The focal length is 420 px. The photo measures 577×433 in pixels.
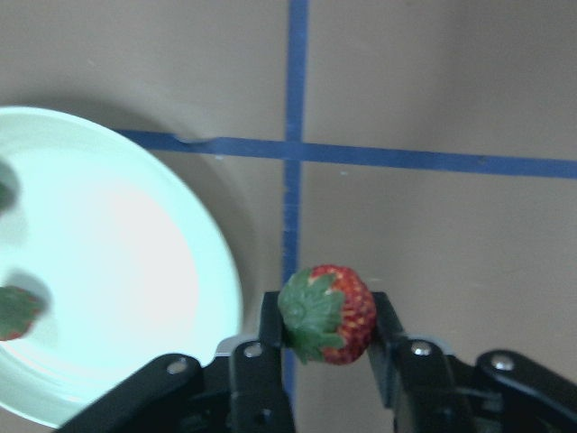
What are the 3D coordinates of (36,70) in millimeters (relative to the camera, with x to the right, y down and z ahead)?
(-135, -75, 218)

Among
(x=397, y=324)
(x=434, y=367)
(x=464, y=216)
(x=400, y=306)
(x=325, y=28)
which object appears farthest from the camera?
(x=400, y=306)

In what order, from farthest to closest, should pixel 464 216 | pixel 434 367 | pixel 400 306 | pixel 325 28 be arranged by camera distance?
pixel 400 306
pixel 464 216
pixel 325 28
pixel 434 367

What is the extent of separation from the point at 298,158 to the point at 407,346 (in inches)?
5.36

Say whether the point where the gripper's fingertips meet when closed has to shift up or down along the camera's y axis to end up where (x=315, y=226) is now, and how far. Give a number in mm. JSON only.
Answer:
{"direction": "up", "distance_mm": 32}

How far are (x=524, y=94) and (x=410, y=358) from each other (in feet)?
0.552

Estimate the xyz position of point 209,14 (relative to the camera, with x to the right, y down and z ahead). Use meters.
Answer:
(-0.042, -0.098, 0.206)

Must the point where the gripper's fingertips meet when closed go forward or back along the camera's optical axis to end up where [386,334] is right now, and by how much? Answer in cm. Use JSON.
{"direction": "back", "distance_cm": 3.5}

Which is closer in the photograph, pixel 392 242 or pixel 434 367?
pixel 434 367

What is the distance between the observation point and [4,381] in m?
0.267

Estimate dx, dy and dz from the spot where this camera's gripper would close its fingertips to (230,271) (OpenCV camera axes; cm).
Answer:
(-4.8, -0.7, 7.5)

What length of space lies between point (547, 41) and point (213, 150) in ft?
0.580

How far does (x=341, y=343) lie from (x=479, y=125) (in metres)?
0.149

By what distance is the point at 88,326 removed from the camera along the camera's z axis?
0.264 metres

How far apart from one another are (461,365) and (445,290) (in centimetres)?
14.6

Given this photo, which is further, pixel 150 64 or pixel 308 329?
pixel 150 64

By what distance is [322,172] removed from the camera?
23.1 centimetres

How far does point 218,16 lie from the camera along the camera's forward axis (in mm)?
207

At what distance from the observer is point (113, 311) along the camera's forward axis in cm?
26.0

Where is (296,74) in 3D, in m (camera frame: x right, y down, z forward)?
(0.000, -0.071, 0.215)

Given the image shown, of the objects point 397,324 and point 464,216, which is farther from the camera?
point 464,216

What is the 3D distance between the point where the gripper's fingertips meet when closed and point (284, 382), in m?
0.140

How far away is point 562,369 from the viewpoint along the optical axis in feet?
0.881

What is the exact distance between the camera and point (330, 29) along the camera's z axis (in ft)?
0.679

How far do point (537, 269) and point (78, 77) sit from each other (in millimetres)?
276

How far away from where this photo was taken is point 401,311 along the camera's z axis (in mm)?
258

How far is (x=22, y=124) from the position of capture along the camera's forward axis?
0.212 metres
